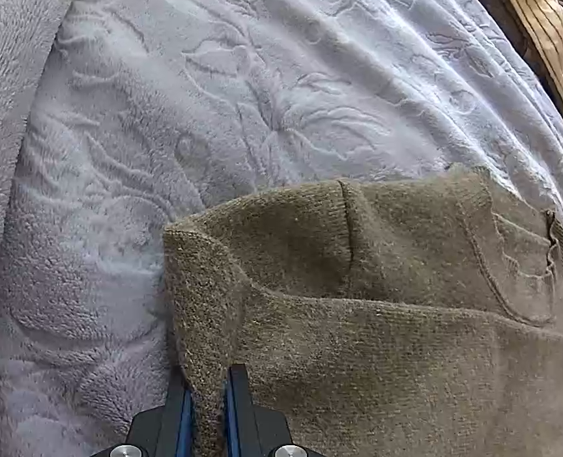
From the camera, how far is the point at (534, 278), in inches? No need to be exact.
9 inches or so.

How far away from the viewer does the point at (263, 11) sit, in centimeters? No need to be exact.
Approximately 19 centimeters.

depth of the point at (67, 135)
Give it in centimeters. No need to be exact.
12 centimeters, roughly.

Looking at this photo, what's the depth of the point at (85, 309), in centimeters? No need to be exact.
That's 10 centimeters.

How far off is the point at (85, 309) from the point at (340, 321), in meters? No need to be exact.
Estimated: 0.09 meters.

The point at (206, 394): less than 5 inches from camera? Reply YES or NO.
YES

